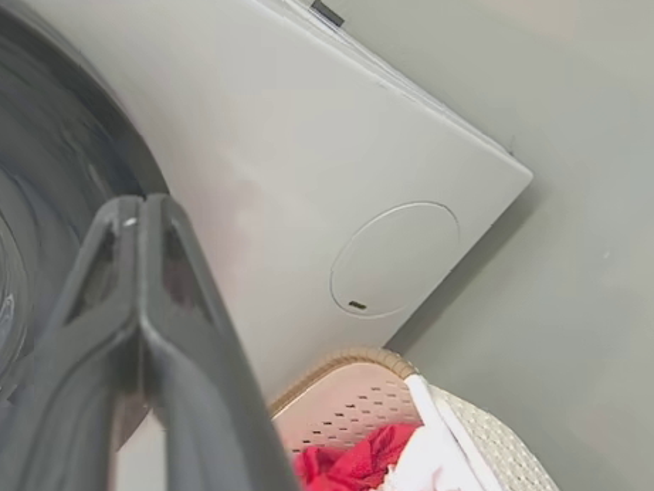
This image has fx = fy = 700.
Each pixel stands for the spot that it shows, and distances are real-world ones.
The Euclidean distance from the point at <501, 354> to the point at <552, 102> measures 22 cm.
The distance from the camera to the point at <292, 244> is 53 cm.
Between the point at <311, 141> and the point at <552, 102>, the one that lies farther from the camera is the point at <552, 102>.
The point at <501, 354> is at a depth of 60 cm.
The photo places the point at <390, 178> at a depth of 53 cm.
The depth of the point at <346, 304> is 58 cm.
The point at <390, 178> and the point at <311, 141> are 8 cm apart.
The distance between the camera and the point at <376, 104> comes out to 49 cm.
